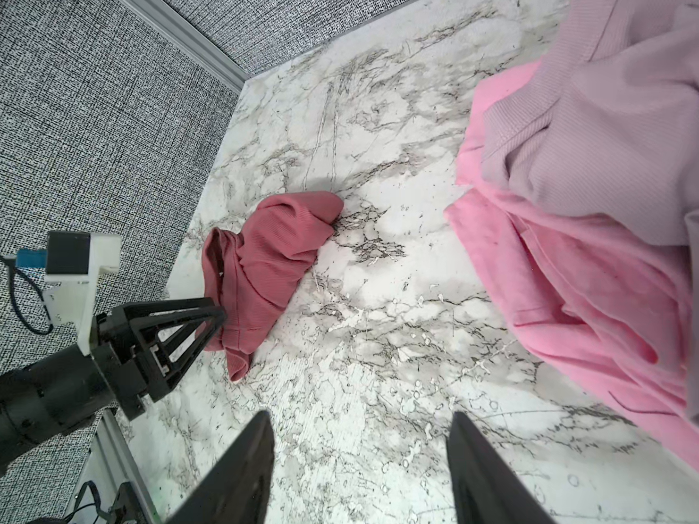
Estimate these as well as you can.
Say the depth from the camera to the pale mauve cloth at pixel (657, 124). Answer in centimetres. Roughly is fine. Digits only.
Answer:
13
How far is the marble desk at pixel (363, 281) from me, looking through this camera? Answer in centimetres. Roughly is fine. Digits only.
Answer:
33
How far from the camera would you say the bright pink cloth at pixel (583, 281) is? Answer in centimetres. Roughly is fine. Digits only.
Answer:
18
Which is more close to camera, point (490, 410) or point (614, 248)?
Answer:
point (614, 248)
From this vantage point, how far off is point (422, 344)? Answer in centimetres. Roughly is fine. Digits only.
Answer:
26
